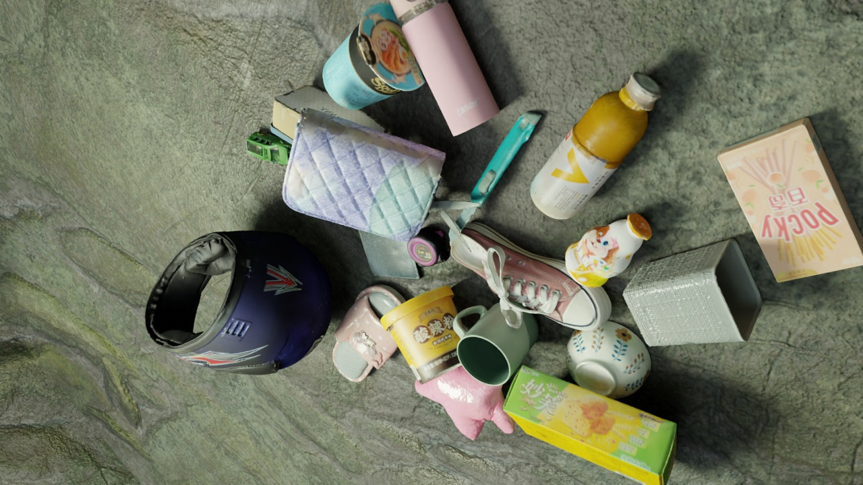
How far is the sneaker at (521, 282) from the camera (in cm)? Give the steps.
Opposite edges: (451, 241), (610, 317)
True size across the line of sight ~ 23.5 cm
Apparent size = sqrt((610 - 451)**2 + (317 - 241)**2) = 176 px
Focal length ~ 620 px
Depth = focal length * true size / apparent size = 620 * 23.5 / 176 = 82.8 cm
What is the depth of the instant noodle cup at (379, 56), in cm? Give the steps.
Opposite edges: (322, 82), (407, 43)
True size across the line of sight ~ 12.1 cm
Apparent size = sqrt((407 - 322)**2 + (82 - 43)**2) = 94 px
Depth = focal length * true size / apparent size = 620 * 12.1 / 94 = 79.8 cm
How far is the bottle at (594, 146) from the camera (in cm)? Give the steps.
Opposite edges: (652, 78), (543, 214)
True size across the line of sight ~ 19.6 cm
Apparent size = sqrt((652 - 543)**2 + (214 - 78)**2) = 174 px
Depth = focal length * true size / apparent size = 620 * 19.6 / 174 = 69.8 cm
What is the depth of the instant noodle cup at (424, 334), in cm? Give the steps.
Opposite edges: (412, 297), (449, 370)
True size across the line of sight ~ 12.3 cm
Apparent size = sqrt((449 - 412)**2 + (370 - 297)**2) = 82 px
Depth = focal length * true size / apparent size = 620 * 12.3 / 82 = 93.0 cm
